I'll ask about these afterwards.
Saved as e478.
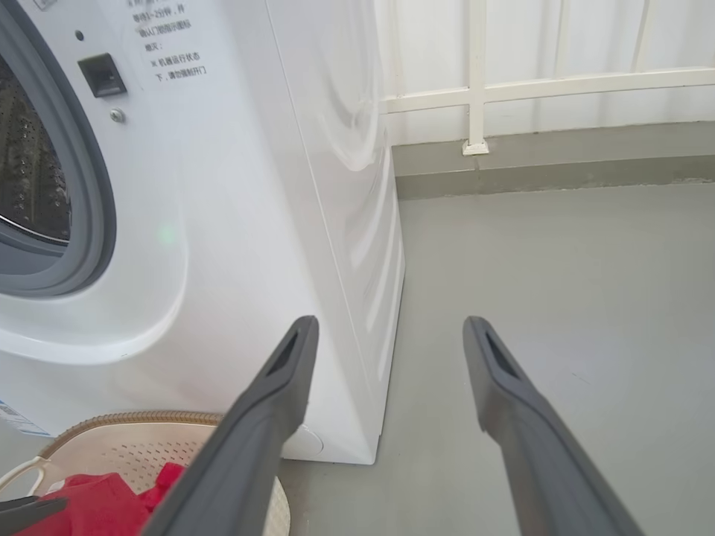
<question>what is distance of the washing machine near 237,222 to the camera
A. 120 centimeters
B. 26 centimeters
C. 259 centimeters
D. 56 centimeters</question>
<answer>B</answer>
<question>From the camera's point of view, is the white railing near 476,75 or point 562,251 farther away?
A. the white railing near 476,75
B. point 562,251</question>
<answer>A</answer>
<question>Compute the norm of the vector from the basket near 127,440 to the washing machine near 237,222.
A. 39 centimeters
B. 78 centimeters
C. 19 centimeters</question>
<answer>A</answer>
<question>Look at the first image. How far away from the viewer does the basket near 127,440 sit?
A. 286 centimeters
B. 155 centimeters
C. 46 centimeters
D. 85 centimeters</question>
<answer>C</answer>
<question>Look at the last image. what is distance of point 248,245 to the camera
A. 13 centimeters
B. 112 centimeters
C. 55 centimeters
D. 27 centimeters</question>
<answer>D</answer>
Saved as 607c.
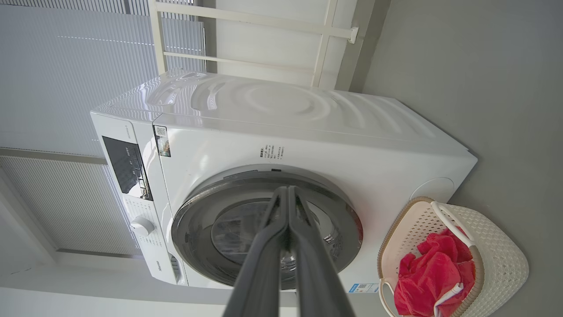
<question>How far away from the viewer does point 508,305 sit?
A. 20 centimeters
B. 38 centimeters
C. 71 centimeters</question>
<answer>B</answer>
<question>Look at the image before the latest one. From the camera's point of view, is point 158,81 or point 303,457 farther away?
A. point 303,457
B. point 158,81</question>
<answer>A</answer>
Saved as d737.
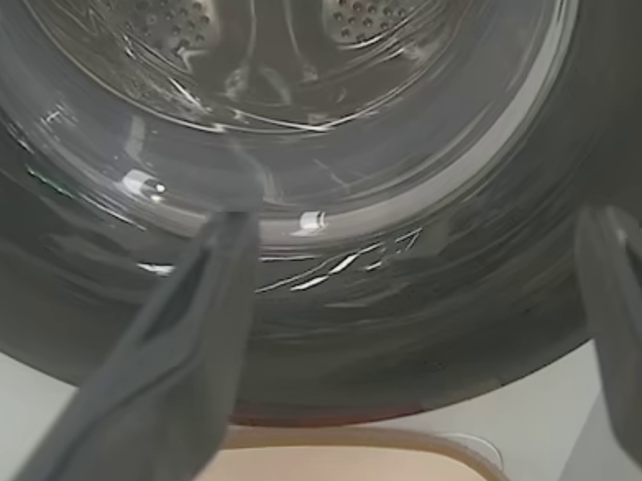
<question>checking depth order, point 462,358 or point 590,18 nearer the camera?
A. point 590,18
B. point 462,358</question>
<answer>A</answer>
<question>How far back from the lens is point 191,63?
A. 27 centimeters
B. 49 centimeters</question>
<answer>B</answer>
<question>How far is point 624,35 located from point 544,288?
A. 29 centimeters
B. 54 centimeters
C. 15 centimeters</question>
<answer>C</answer>
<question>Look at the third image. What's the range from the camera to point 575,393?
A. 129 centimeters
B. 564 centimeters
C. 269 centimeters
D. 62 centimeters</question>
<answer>D</answer>
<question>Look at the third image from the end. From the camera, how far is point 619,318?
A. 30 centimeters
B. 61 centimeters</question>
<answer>B</answer>
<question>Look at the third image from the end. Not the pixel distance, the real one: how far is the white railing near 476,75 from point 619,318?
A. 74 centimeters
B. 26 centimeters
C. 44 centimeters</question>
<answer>A</answer>
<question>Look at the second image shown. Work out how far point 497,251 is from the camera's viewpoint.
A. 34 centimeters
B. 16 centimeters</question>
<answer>A</answer>
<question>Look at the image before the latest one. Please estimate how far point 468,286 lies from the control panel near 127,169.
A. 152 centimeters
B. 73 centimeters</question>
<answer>B</answer>
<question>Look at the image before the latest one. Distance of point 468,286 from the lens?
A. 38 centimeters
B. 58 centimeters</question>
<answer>A</answer>
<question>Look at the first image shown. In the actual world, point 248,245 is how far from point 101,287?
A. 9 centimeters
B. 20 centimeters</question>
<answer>B</answer>
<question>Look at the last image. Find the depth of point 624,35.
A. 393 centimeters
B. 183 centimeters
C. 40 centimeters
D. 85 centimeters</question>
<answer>C</answer>
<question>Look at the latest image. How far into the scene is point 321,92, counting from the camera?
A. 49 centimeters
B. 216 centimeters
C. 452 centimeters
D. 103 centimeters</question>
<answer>A</answer>
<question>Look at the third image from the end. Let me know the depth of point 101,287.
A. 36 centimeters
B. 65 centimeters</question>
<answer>A</answer>
